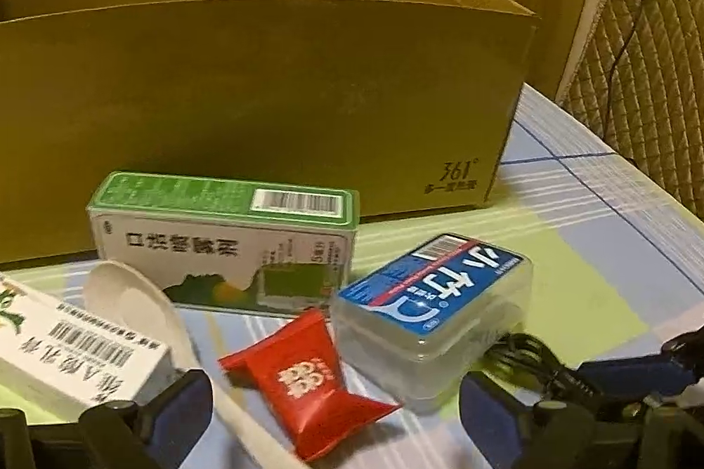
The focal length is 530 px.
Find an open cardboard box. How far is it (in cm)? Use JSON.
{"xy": [209, 87], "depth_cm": 22.8}
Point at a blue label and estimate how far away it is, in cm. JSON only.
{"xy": [433, 312], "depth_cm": 20.9}
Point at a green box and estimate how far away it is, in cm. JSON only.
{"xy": [223, 241], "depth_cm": 22.8}
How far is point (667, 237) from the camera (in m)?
0.365
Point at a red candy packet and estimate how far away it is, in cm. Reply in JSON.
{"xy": [310, 392], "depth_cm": 19.3}
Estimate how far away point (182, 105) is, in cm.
23.0
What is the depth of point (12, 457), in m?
0.068
